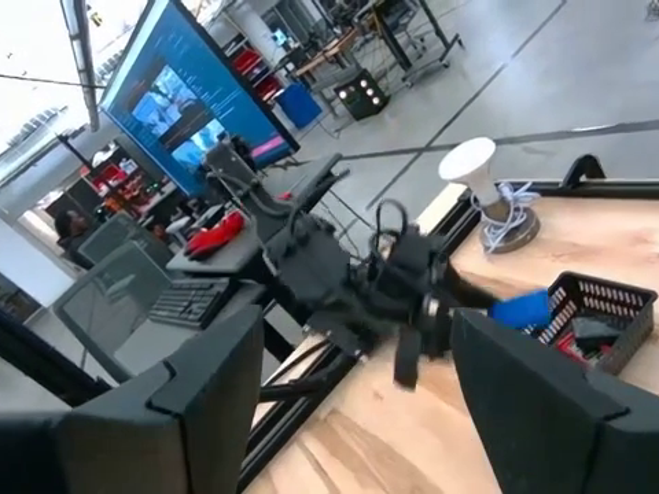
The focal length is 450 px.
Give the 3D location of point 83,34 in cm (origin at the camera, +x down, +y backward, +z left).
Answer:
(-170.2, -350.7, 197.9)

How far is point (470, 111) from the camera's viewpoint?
3772mm

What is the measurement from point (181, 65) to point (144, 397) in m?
1.080

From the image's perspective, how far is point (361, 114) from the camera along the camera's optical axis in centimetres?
532.8

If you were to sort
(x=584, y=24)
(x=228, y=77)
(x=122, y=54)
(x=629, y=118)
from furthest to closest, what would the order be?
(x=584, y=24) → (x=629, y=118) → (x=122, y=54) → (x=228, y=77)

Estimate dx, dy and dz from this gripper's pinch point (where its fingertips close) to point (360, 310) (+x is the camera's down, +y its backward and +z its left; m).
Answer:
(0.048, -0.360, -0.024)

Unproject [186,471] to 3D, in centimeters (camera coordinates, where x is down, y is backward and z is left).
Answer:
(3.1, -6.0, 2.0)

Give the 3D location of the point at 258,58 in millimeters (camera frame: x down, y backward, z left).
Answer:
(-2270, -5343, 854)

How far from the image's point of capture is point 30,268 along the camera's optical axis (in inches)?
183.18

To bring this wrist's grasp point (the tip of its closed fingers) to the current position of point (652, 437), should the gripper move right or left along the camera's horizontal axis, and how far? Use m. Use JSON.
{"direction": "right", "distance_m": 0.030}

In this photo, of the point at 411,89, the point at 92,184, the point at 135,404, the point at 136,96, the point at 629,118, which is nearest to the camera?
the point at 135,404

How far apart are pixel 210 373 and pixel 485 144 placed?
27.69 inches

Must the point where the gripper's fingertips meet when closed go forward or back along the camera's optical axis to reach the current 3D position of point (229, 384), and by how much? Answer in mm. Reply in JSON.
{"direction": "back", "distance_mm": 32}

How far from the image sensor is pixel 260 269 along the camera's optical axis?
1106mm

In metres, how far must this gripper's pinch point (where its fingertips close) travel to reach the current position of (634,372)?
0.499

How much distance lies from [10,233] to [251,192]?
5.125 m

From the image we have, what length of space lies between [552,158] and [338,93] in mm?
3193

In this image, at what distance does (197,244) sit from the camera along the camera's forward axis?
128.4 centimetres

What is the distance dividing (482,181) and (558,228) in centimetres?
14.2

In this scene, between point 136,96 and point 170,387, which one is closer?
point 170,387

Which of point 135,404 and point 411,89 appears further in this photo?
point 411,89

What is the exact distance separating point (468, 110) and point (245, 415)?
4.094 meters

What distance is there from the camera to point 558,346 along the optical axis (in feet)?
1.817

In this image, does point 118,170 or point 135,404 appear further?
point 118,170

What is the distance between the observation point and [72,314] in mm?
1831

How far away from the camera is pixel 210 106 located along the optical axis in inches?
42.03

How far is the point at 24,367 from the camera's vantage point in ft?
1.813
